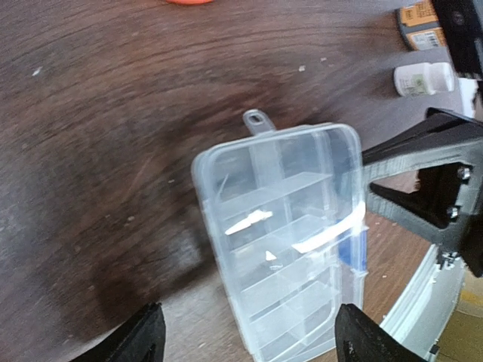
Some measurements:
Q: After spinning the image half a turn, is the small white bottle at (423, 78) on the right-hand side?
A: No.
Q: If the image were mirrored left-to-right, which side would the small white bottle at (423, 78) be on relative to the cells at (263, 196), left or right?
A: Left.
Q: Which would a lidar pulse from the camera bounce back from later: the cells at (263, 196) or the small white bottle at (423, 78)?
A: The small white bottle.
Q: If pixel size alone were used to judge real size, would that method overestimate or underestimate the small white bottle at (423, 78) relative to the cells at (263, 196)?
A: Underestimate.
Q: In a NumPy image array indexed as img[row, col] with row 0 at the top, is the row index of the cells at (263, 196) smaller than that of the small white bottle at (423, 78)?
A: No.
